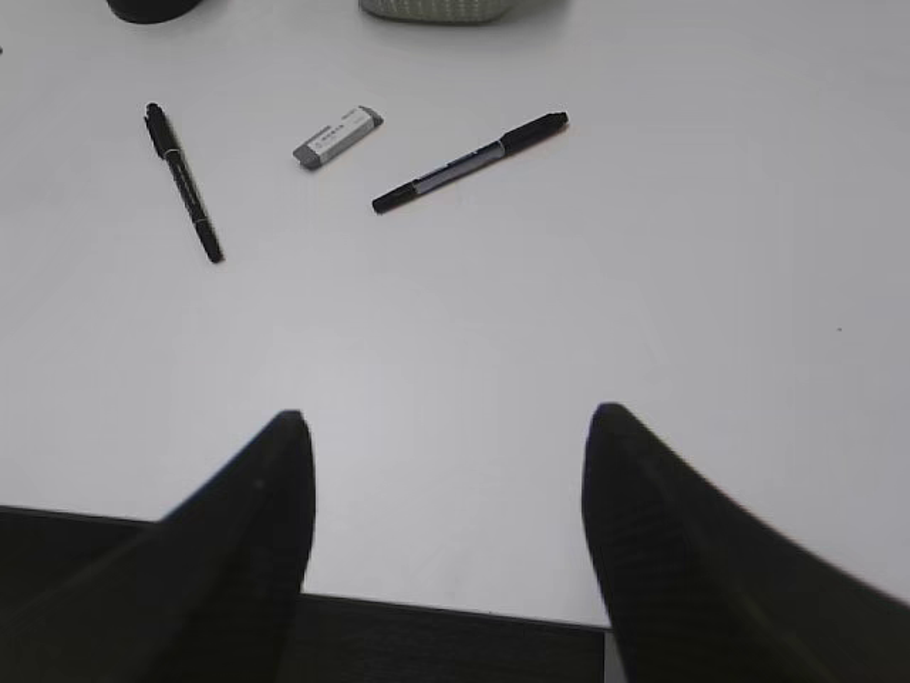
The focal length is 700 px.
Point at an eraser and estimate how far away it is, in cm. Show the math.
Location: (339, 135)
Endpoints: (299, 164), (374, 111)
Size in the image = sqrt((374 - 299)**2 + (164 - 111)**2) = 92 px
True size ~ 6.1 cm
Distance from the camera = focal length * true size / size in the image = 700 * 6.1 / 92 = 46.4 cm
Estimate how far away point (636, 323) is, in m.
0.38
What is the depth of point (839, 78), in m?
0.46
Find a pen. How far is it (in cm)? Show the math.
Location: (469, 160)
Endpoints: (372, 208), (567, 117)
Size in the image = sqrt((567 - 372)**2 + (208 - 117)**2) = 215 px
True size ~ 13.8 cm
Distance from the camera = focal length * true size / size in the image = 700 * 13.8 / 215 = 44.9 cm
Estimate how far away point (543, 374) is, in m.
0.36
